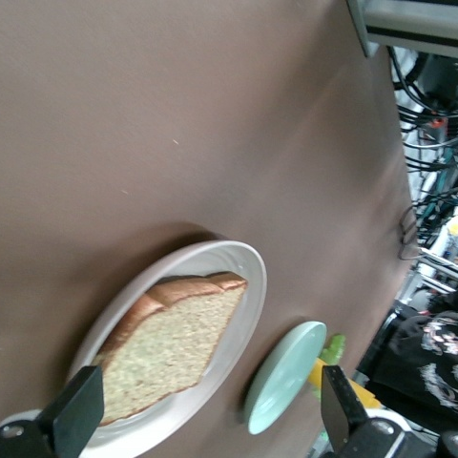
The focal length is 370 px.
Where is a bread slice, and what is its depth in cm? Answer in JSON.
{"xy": [158, 350], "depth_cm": 26.5}
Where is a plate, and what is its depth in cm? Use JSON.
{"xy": [129, 438], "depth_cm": 30.4}
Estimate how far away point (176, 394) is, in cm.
34.6
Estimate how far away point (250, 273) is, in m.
0.338
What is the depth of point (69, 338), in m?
0.231
